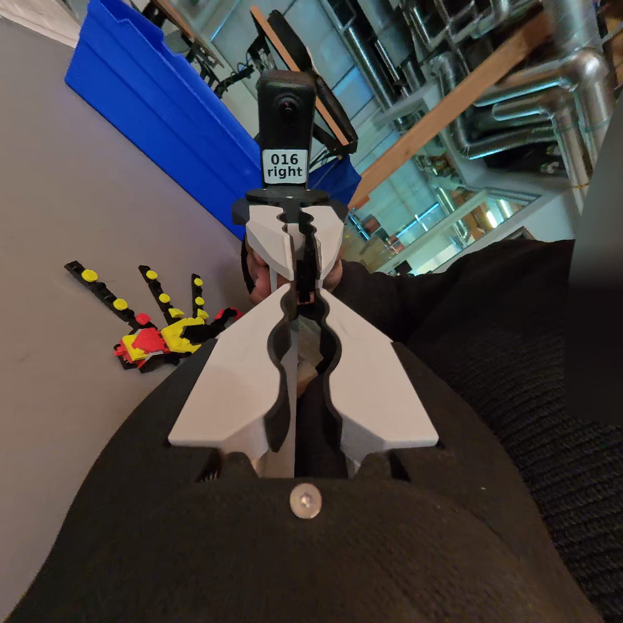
[request] Range to the table at (74,209)? (Unit: inches)
[reply] 8.4
[request] Say the depth of pixel (67,183). (Unit: inches)
[reply] 8.8
[request] how far is it pixel (324,432) to the table at (74,209)
(Unit: inches)
[reply] 11.0
[request] please estimate depth for pixel (545,356)
(Unit: inches)
[reply] 8.0
[request] What's the camera depth reading for pixel (409,270)? (Unit: inches)
[reply] 171.8
[request] how far away is pixel (324,432) from the camera in this shot
(Unit: inches)
[reply] 10.0
[request] Determine whether pixel (100,407) is positioned farther from the camera than pixel (450,255). Yes or no?
[reply] no
